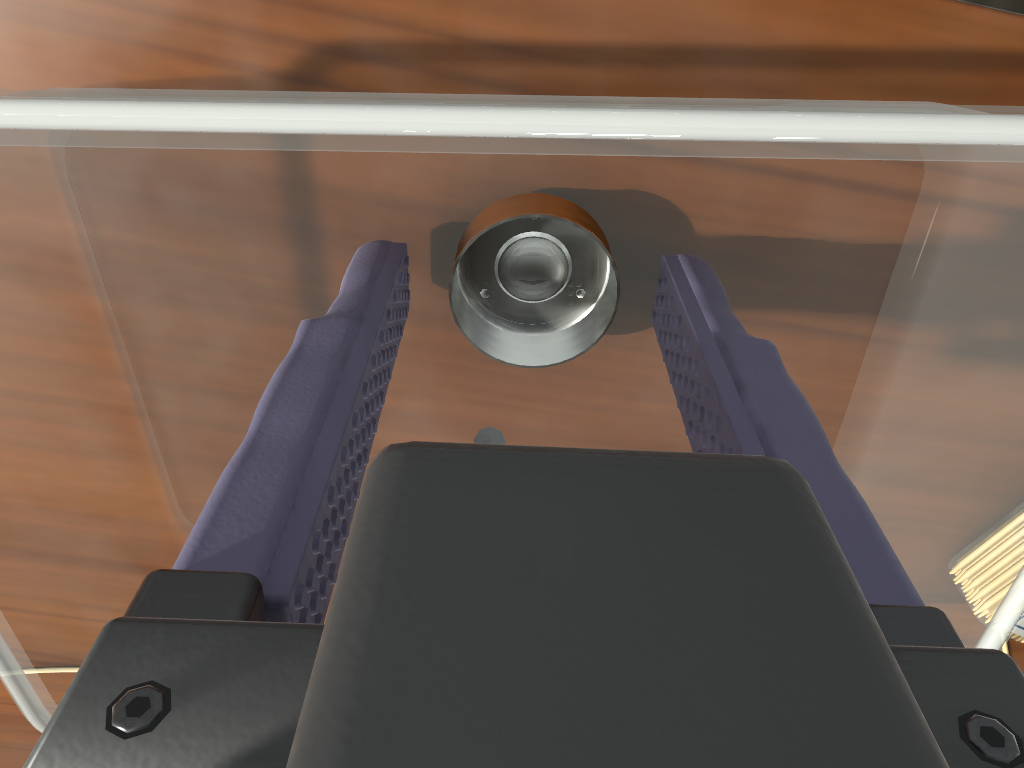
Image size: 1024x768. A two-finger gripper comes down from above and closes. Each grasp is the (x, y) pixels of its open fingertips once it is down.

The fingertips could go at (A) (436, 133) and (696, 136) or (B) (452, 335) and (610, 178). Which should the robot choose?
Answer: B

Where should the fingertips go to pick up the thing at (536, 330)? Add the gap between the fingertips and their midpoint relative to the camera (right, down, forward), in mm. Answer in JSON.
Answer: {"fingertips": [[405, 273], [661, 262]], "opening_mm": 61, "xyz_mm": [5, -28, 173]}

